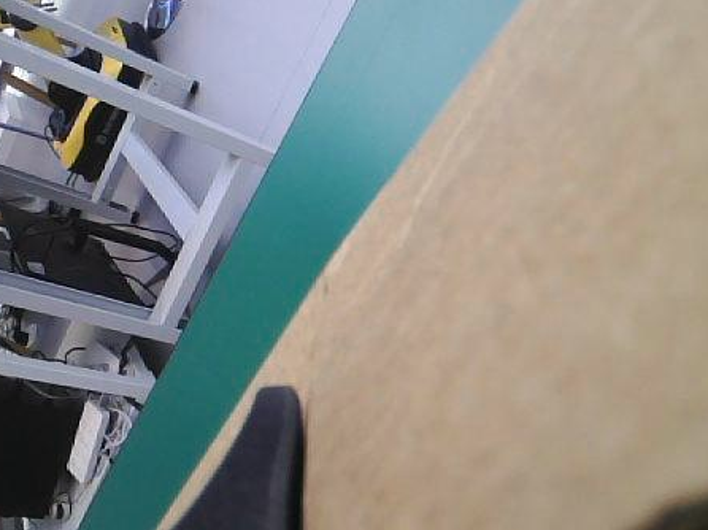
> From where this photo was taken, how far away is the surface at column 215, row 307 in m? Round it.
0.6 m
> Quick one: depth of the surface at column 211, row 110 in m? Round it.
2.9 m
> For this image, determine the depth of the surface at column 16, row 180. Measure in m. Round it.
3.1 m
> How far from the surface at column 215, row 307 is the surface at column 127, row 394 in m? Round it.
1.8 m
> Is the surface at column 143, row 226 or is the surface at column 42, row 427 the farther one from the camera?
the surface at column 143, row 226
